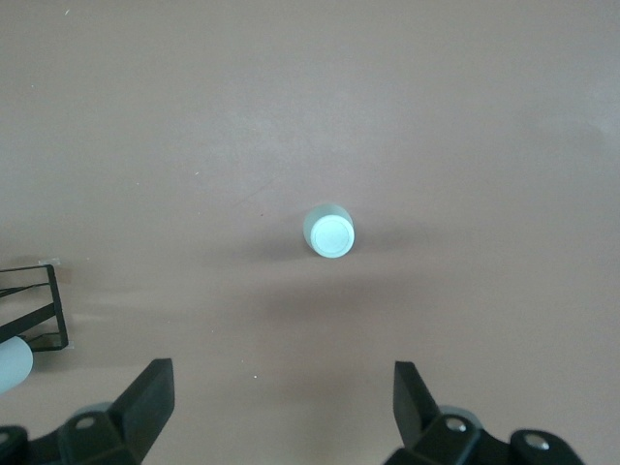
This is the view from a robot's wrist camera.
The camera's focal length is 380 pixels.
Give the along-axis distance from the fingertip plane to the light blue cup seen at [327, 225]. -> Around 30.4 centimetres to go.
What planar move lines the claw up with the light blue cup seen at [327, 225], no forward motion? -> It needs 3.3 centimetres right and 3.6 centimetres up.
